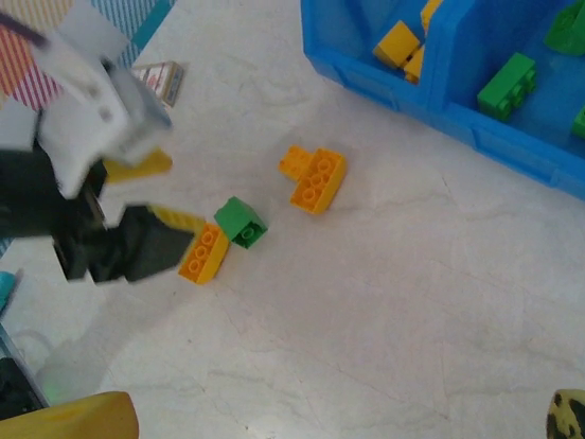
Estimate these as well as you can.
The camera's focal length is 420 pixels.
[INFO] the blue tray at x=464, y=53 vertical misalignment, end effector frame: Up: 2.8 inches.
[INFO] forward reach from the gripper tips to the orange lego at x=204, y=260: 12.7 inches.
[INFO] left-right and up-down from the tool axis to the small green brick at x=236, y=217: Left: 4.0 inches, down: 3.1 inches.
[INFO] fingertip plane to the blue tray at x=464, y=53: 10.9 inches.
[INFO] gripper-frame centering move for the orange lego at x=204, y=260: Left: 5.5 inches, down: 4.9 inches.
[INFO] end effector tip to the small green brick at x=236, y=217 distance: 13.7 inches.
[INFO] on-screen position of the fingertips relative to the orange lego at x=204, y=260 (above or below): Below.
